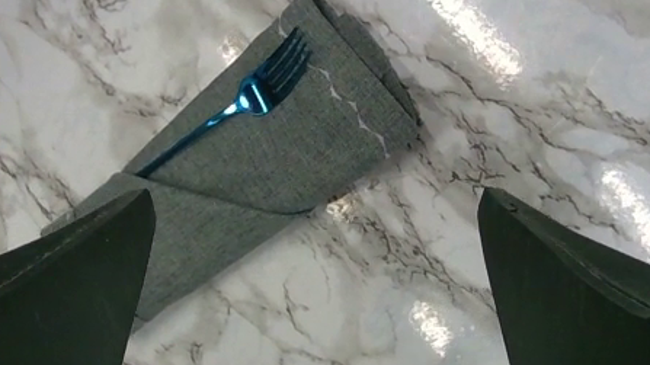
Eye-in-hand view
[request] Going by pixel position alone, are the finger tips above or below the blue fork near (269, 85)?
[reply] Below
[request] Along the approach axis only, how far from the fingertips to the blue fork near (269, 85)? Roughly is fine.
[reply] Approx. 13 cm
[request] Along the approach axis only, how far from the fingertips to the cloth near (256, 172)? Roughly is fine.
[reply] Approx. 10 cm
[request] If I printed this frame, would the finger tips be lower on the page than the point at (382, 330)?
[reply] No
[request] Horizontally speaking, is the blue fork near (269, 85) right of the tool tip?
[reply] No
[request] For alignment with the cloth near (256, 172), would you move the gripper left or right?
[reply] Left
